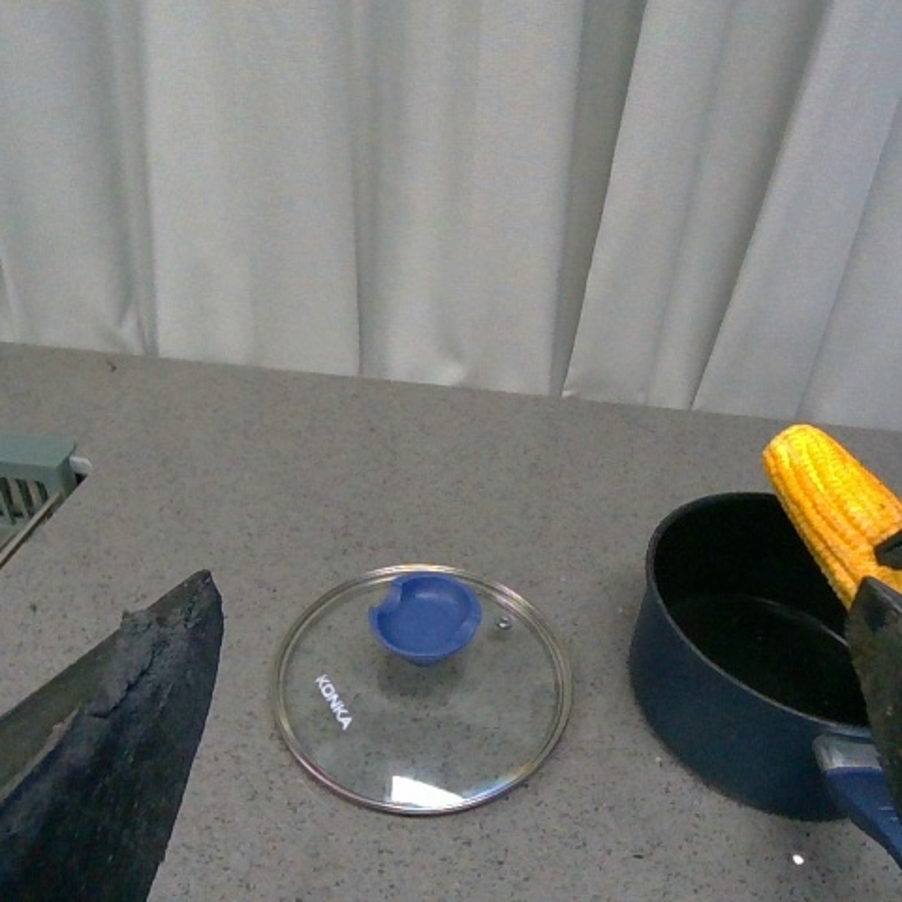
the corn located at x=839, y=506 L/R:
right
